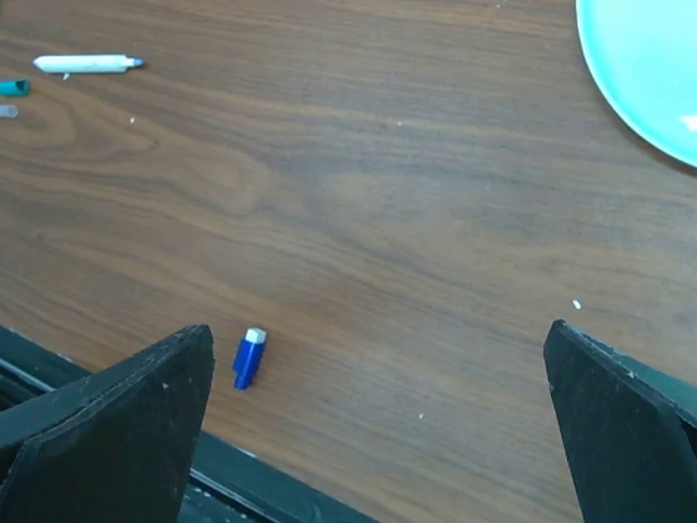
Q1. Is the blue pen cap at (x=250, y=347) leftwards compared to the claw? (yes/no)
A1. Yes.

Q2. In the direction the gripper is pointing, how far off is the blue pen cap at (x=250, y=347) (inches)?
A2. 5

